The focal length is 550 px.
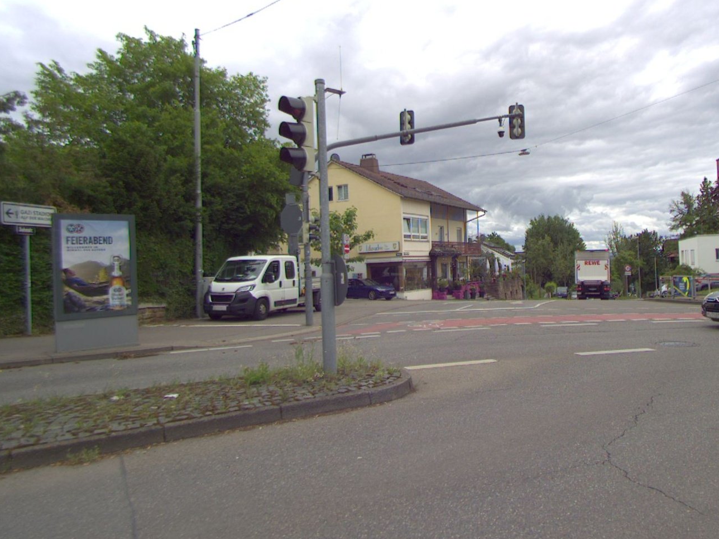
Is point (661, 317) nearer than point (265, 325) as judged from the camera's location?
Yes

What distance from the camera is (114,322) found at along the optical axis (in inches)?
458

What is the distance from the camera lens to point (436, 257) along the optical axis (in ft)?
153

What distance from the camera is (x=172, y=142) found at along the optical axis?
21667mm

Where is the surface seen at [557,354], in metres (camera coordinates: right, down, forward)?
(3.14, 1.30, 8.42)

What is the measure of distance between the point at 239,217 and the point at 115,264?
1132 cm

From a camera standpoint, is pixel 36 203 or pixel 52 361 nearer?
pixel 52 361

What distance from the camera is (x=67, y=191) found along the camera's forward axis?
1681 centimetres

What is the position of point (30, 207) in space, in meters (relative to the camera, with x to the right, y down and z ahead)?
(-8.11, -1.52, 14.85)

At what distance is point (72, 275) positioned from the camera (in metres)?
11.3

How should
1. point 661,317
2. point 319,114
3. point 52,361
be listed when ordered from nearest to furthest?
point 319,114, point 52,361, point 661,317

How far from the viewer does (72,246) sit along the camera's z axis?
11.3 meters

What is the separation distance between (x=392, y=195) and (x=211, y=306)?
72.8 feet

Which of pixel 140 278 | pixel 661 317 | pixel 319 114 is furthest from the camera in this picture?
pixel 140 278

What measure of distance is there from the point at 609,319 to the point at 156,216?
1438 centimetres

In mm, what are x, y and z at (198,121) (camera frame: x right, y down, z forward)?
(-6341, -5675, 22809)

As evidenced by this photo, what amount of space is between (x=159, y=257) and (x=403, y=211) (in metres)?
22.8

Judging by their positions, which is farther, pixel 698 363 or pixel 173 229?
pixel 173 229

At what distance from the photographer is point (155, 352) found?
10753 millimetres

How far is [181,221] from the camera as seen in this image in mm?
19538

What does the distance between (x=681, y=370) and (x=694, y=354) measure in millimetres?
1586

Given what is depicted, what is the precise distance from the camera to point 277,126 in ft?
21.2

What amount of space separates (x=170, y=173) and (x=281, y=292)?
5.30 metres
